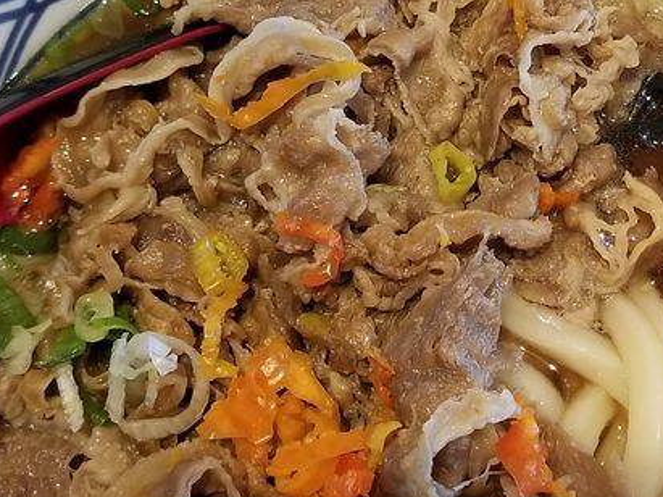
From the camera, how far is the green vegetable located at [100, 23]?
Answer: The depth of the green vegetable located at [100, 23] is 0.284 m.
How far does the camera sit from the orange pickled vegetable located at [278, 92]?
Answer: The camera sees the orange pickled vegetable located at [278, 92] at a depth of 0.261 m.
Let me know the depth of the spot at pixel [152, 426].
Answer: The depth of the spot at pixel [152, 426] is 0.248 m.
